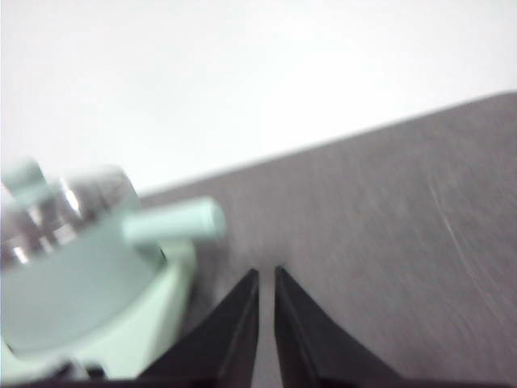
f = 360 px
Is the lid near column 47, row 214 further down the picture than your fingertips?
no

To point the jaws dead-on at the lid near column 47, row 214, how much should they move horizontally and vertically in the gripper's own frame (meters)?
0.188 left / 0.060 down

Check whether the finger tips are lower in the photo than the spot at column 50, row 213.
yes

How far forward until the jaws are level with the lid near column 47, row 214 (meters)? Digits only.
0.184

